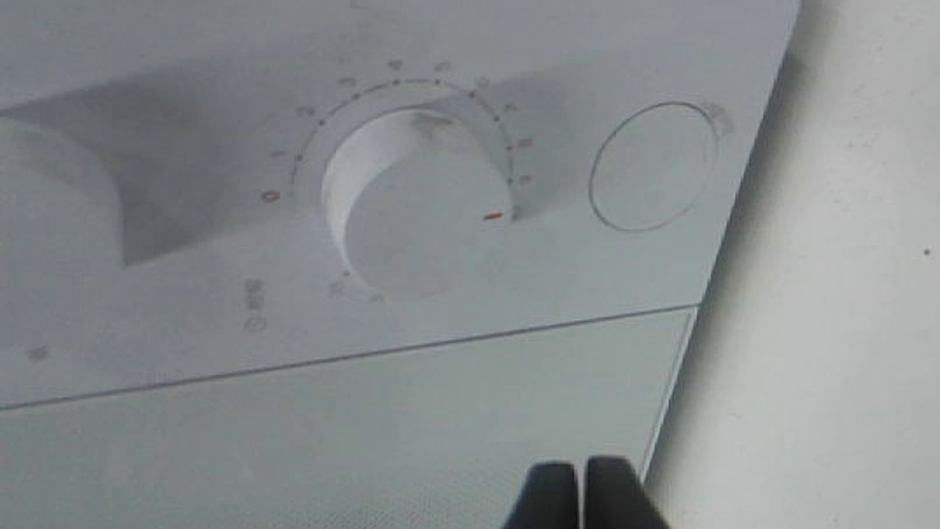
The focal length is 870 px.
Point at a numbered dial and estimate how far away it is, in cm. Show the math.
Position in the image: (417, 205)
Opposite edges: (375, 119), (458, 285)
Span in pixels = sqrt((458 - 375)^2 + (285 - 119)^2) = 186 px
True span: about 3.9 cm
Distance from the camera = focal length * true span / span in pixels = 870 * 3.9 / 186 = 18.2 cm
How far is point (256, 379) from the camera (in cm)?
20.5
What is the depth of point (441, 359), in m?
0.223
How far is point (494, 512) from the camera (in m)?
0.270
